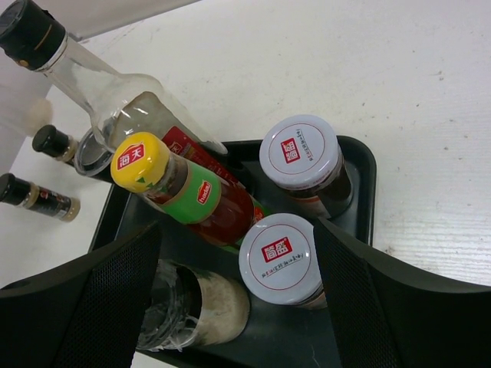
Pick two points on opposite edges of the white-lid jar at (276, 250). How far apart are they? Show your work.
Physical size ≈ 6.1 cm
Edge pixels: (270, 215), (286, 304)
Apparent size = √((286 − 270)² + (304 − 215)²) = 90 px
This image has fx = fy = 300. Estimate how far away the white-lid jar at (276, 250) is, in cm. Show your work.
Distance from the camera = focal length × physical size ÷ apparent size = 300 × 6.1 ÷ 90 = 20.3 cm
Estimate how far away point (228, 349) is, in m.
0.288
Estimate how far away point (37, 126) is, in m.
0.651
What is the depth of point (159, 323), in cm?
20.5
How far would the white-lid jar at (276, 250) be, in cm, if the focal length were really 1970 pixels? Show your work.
Distance from the camera = focal length × physical size ÷ apparent size = 1970 × 6.1 ÷ 90 = 133.5 cm
